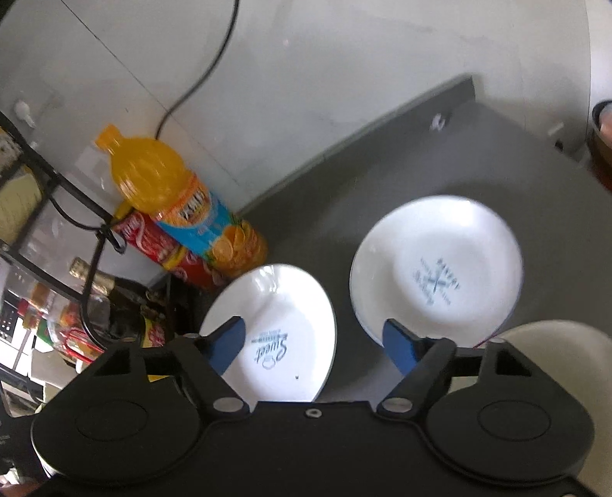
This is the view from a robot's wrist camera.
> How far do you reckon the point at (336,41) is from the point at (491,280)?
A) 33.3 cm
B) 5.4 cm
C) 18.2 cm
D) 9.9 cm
A) 33.3 cm
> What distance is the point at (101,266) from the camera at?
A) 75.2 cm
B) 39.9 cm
B) 39.9 cm
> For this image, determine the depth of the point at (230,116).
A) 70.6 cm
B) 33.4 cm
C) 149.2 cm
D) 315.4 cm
B) 33.4 cm
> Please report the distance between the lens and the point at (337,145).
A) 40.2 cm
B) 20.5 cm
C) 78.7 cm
A) 40.2 cm
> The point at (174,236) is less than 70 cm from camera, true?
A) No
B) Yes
B) Yes
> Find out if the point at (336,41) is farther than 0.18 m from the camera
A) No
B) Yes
B) Yes
